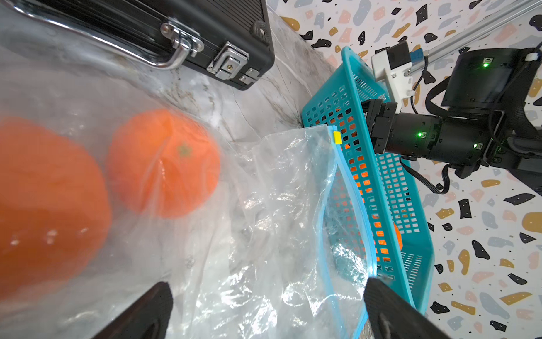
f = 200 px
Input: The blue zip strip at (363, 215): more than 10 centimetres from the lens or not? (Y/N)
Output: Y.
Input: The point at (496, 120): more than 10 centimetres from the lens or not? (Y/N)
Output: Y.
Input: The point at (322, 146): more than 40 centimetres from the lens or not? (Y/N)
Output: N.
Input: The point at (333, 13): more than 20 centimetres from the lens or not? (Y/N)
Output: Y.
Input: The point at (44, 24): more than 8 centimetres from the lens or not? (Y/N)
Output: Y.
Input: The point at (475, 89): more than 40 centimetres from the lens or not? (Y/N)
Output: N.
